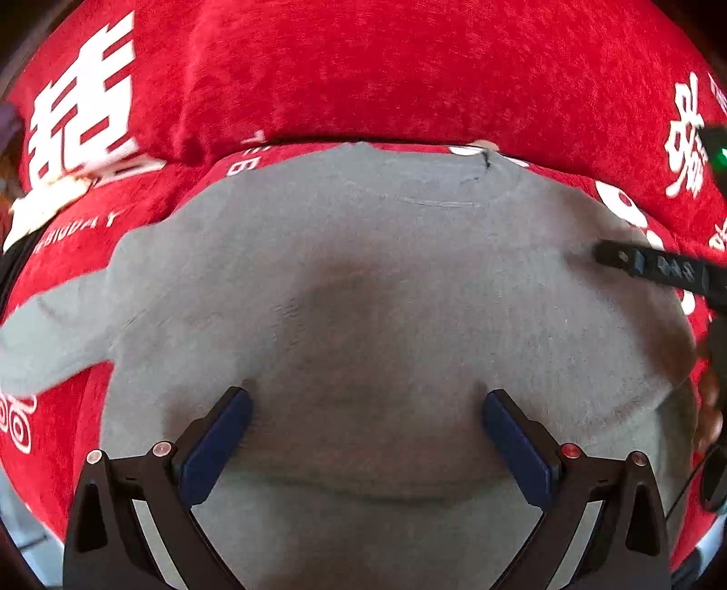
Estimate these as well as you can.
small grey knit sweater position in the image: [386, 295]
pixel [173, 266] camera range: 6.1 in.
